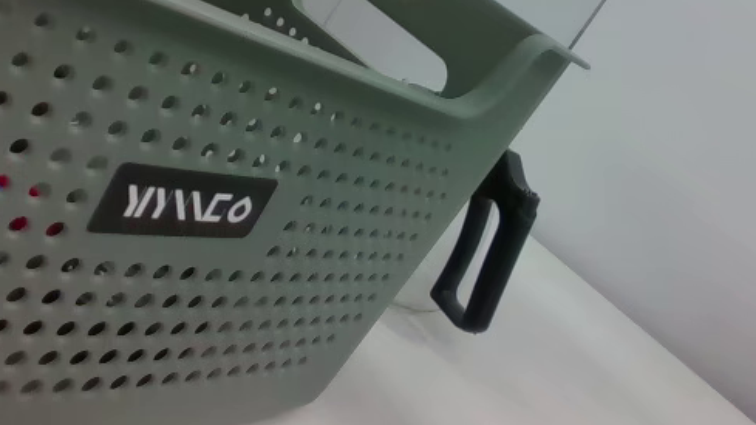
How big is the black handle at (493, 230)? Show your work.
True span ≈ 10.2 cm
Edges: (454, 322), (522, 165)
Span in pixels = √((522 - 454)² + (322 - 165)²) = 171 px
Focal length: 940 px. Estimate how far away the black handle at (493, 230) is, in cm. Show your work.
Distance = focal length × true span / span in pixels = 940 × 10.2 / 171 = 56.1 cm
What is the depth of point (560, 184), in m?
0.981
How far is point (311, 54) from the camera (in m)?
0.247
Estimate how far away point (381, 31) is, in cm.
71.2
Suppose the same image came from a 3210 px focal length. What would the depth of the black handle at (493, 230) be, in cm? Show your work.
Distance = focal length × true span / span in pixels = 3210 × 10.2 / 171 = 191.5 cm
